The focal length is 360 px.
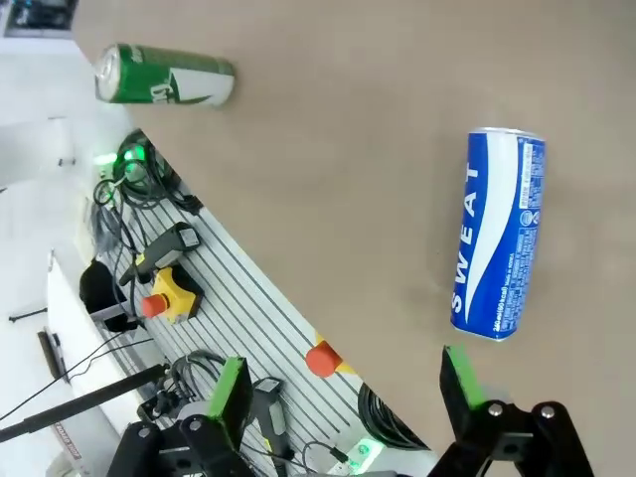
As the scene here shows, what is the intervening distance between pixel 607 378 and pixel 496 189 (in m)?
0.169

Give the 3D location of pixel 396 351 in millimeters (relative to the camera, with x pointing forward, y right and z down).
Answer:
(301, 76, 88)

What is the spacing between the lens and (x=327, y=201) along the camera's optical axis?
30.3 centimetres

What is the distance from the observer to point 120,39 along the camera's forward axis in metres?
0.468

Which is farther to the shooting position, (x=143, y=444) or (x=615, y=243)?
(x=615, y=243)

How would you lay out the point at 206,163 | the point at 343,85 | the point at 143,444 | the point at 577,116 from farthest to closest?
the point at 206,163, the point at 343,85, the point at 577,116, the point at 143,444

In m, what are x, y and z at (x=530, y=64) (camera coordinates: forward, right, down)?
(0.177, 0.141, -0.119)

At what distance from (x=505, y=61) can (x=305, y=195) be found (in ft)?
0.651

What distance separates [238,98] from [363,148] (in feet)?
0.500

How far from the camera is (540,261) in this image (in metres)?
0.207

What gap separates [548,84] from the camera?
0.175 metres

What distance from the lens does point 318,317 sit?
1.129 ft

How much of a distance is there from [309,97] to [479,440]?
27.9 cm

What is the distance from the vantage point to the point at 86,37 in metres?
0.555

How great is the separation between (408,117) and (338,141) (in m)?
0.064

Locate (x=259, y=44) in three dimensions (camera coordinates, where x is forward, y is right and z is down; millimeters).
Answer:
(307, -47, -199)

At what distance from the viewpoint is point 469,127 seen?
0.216 m

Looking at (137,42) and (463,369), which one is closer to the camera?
(463,369)

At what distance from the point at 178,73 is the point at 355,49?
0.507ft

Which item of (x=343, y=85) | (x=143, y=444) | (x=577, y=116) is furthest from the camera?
(x=343, y=85)

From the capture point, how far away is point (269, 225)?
0.354 meters

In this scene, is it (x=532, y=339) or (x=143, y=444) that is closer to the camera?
(x=143, y=444)

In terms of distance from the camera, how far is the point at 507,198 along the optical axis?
0.191m
